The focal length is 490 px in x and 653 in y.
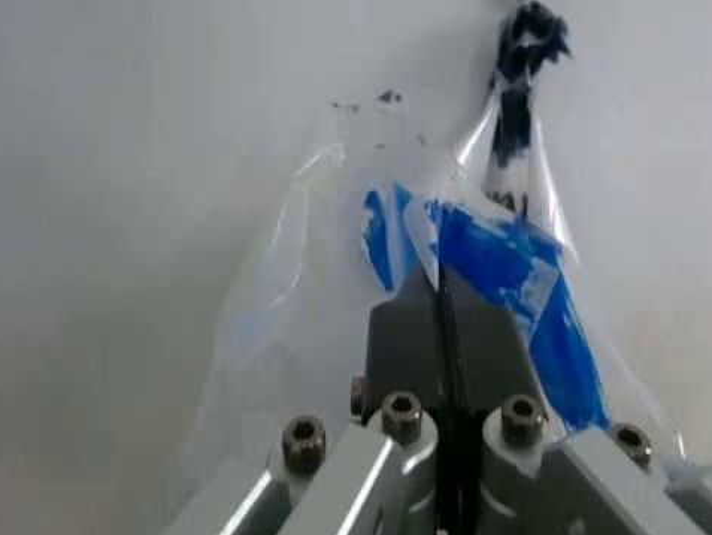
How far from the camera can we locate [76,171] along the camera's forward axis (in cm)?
37.0

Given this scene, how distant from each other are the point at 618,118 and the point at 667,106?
2.17 inches

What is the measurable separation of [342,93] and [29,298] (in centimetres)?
27.3

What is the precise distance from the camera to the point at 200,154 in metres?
0.383

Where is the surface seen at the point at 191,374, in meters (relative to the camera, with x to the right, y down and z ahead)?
(-0.148, 0.073, 0.452)

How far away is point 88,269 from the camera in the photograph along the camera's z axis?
0.398 m

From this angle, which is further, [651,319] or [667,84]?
[651,319]

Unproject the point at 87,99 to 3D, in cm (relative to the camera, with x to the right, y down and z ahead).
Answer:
(-18.6, -8.7, 35.4)

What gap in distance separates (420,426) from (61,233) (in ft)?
1.233

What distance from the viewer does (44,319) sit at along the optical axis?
405 millimetres

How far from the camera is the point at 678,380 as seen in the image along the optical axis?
2.000 feet

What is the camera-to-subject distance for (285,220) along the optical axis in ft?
1.363

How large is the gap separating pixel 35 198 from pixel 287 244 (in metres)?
0.184

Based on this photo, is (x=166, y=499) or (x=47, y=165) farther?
(x=166, y=499)

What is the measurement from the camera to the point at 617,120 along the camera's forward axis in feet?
1.460

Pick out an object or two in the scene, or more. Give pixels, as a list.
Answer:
- garbage bag (503, 266)

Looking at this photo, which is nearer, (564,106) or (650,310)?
(564,106)

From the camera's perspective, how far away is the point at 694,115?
0.462 metres
